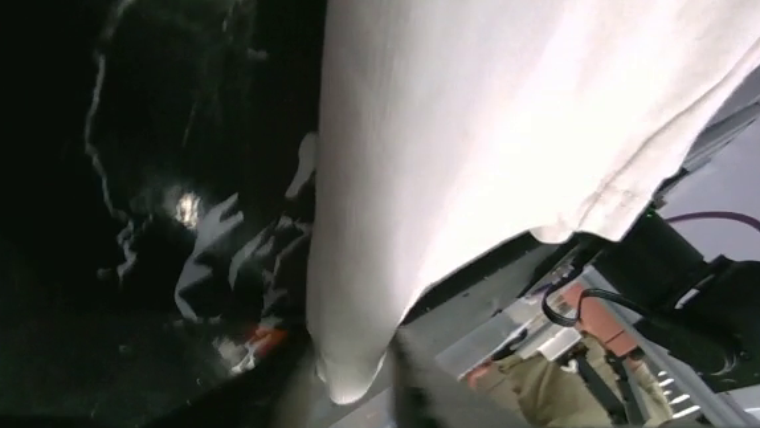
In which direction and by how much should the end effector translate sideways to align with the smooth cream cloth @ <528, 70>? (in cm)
right 3
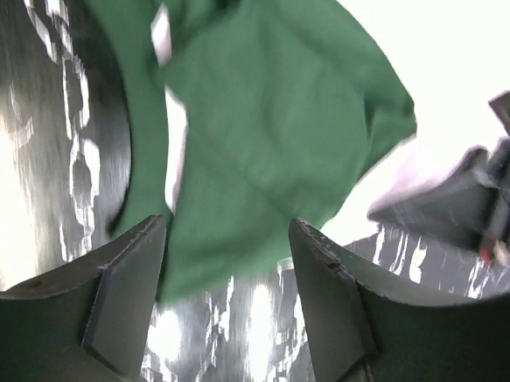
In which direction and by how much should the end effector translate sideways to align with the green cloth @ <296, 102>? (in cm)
right 5
